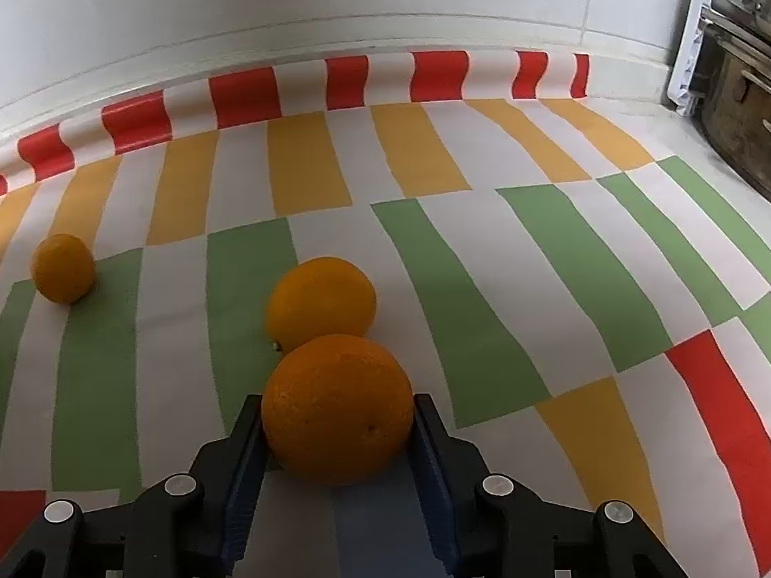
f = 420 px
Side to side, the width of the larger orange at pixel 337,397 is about 3.9 centimeters.
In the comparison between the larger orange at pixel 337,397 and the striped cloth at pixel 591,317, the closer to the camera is the larger orange.
